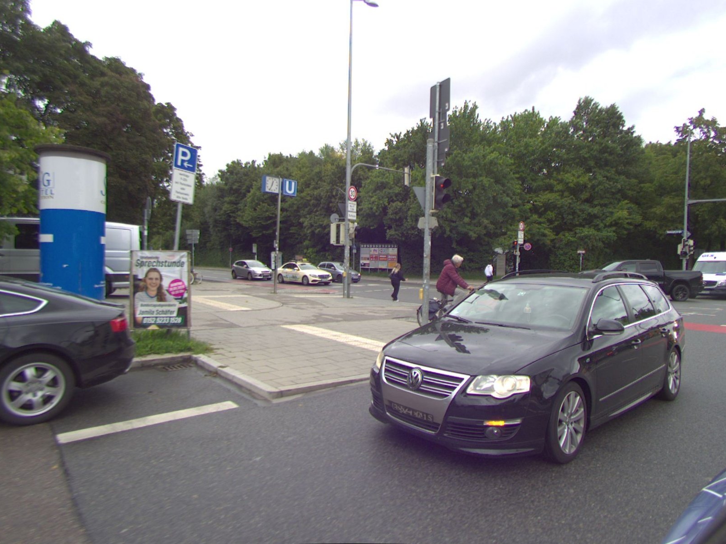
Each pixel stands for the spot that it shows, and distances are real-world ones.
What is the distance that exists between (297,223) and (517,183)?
25.7 m

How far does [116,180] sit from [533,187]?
115 feet

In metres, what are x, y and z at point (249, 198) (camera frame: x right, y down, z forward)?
(-13.68, -8.51, 54.00)

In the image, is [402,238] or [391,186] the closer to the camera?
[402,238]

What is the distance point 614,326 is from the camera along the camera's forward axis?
13.1 ft

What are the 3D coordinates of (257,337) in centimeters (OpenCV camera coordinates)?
(-197, 119, 841)

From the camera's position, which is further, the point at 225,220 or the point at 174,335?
the point at 225,220

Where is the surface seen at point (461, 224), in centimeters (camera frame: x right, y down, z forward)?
(784, -366, 3609)

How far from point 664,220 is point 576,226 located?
6929 millimetres

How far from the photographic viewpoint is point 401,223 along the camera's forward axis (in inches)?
1575

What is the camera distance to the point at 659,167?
152 feet

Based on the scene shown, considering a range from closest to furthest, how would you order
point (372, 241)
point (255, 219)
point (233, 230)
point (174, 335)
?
point (174, 335) → point (372, 241) → point (255, 219) → point (233, 230)

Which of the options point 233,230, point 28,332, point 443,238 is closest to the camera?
point 28,332

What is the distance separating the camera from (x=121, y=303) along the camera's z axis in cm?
476

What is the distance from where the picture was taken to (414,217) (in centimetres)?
3590

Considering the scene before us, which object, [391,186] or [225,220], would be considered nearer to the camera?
[391,186]

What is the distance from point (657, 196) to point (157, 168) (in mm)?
42439

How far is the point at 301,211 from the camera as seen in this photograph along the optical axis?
159 feet

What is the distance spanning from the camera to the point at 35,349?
14.4 ft

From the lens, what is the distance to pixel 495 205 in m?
37.6

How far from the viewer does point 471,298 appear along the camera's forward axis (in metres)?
5.25

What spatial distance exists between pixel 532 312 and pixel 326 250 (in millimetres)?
43345

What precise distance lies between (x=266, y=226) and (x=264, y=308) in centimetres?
4560
